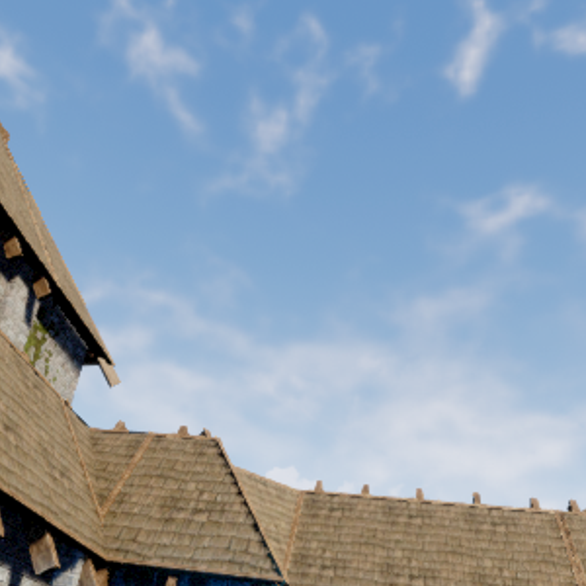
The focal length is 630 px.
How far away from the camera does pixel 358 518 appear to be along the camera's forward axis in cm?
1424

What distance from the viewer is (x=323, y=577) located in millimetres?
12525

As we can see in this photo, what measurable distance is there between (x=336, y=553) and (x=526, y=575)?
382 centimetres

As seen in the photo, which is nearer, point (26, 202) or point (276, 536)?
point (276, 536)

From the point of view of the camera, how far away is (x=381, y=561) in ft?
42.4

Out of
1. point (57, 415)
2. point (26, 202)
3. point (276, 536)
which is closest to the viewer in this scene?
point (57, 415)

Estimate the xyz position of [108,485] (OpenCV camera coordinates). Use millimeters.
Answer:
(-3637, 3795, 11574)

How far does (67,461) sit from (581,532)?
1101 centimetres

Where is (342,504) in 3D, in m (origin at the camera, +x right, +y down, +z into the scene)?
(1.16, 5.17, 14.68)

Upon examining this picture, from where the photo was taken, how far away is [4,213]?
39.8ft

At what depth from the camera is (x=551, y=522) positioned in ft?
46.0

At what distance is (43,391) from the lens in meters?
11.3

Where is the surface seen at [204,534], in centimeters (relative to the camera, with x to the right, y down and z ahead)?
(-156, 421, 1029)

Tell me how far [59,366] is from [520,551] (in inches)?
451

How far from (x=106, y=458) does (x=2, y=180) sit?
6627mm

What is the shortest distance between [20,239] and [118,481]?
212 inches

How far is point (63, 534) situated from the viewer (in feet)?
27.3

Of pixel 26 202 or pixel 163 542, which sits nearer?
pixel 163 542

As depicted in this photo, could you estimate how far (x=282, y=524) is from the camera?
13.8 m

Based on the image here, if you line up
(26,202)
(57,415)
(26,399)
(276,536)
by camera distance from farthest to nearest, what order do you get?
(26,202) > (276,536) > (57,415) > (26,399)

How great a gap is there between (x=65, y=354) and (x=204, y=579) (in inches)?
304

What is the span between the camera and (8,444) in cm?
804

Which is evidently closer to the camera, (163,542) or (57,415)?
(163,542)
